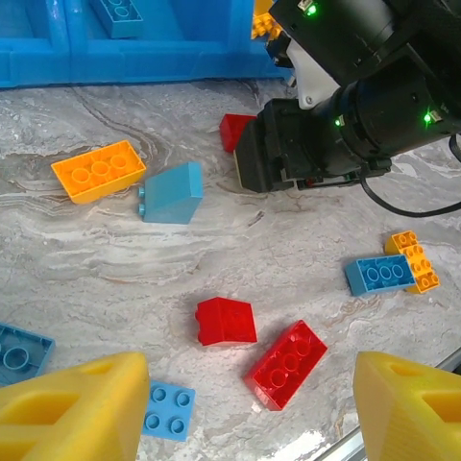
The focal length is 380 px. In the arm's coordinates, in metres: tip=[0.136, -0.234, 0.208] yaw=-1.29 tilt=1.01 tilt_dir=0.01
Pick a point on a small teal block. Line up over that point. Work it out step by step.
Small teal block: pixel (372, 276)
Where the gripper would land: (136, 414)
Gap right in the picture: about 0.198 m
Gap up in the picture: about 0.122 m
Picture right, in the arm's axes = (cos(yaw), sin(yaw)) = (cos(-1.29), sin(-1.29)) = (0.277, -0.961)
Picture up, in the arm's axes = (-sin(yaw), cos(yaw)) = (0.961, 0.277)
Move = gap right * picture right + gap up * picture up = 0.198 * (0.277, -0.961) + 0.122 * (0.961, 0.277) = (0.172, -0.156) m
Goal = tip + move = (0.136, -0.234) + (0.172, -0.156) = (0.308, -0.390) m
Length of the move = sqrt(0.172^2 + (-0.156)^2) = 0.232 m
Lined up before the move (within 0.02 m)? 0.232 >= 0.02, so no
